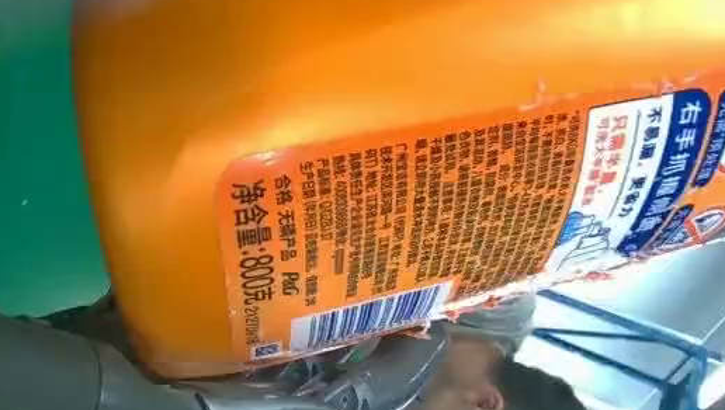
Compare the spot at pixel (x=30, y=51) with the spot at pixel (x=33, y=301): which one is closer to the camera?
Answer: spot at pixel (x=30, y=51)
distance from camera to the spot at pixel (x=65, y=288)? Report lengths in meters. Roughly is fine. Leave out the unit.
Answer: 0.42
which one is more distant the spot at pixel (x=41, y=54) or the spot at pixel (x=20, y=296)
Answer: spot at pixel (x=20, y=296)
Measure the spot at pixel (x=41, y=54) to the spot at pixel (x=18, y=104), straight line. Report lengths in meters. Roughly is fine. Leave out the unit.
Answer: 0.03
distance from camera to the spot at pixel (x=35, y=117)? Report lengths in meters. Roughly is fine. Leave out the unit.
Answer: 0.34
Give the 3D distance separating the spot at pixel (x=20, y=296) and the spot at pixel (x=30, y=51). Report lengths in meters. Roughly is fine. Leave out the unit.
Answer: 0.16
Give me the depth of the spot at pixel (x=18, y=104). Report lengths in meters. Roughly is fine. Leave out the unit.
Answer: 0.32
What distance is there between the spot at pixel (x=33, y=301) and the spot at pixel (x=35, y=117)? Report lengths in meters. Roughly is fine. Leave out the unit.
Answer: 0.13
